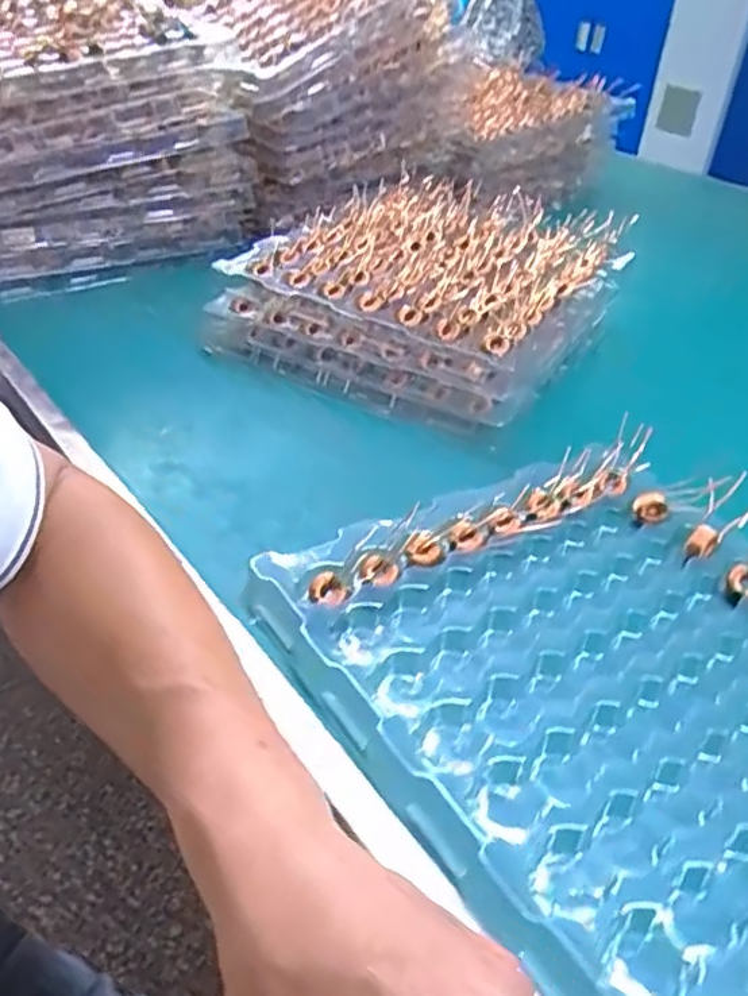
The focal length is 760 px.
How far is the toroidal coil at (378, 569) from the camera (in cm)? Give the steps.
Edges: (356, 569), (399, 569)
Actual span ≈ 2.4 cm
Span in pixels = 399 − 356 = 43 px
Distance from the camera = focal length × actual span ÷ span in pixels = 760 × 2.4 ÷ 43 = 42.4 cm
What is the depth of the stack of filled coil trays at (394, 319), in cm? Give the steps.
Edges: (214, 262), (582, 347)
Actual span ≈ 34.7 cm
Span in pixels = √((582 − 214)² + (347 − 262)²) = 378 px
Distance from the camera = focal length × actual span ÷ span in pixels = 760 × 34.7 ÷ 378 = 69.8 cm
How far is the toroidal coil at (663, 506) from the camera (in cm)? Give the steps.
Edges: (630, 511), (726, 498)
Actual span ≈ 6.3 cm
Span in pixels = √((726 − 630)² + (511 − 498)²) = 97 px
Distance from the camera = focal length × actual span ÷ span in pixels = 760 × 6.3 ÷ 97 = 49.4 cm
